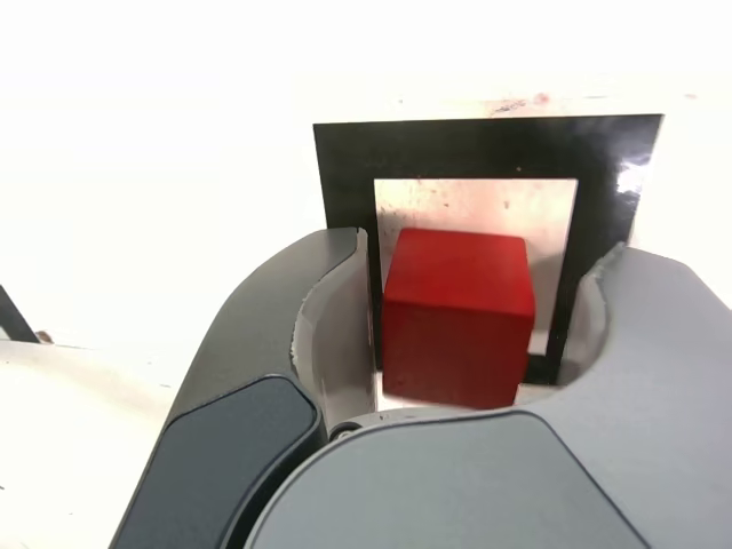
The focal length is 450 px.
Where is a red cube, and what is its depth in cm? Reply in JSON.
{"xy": [459, 294], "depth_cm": 11.9}
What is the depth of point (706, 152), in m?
0.120
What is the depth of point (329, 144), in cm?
14.1
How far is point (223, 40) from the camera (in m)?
0.130
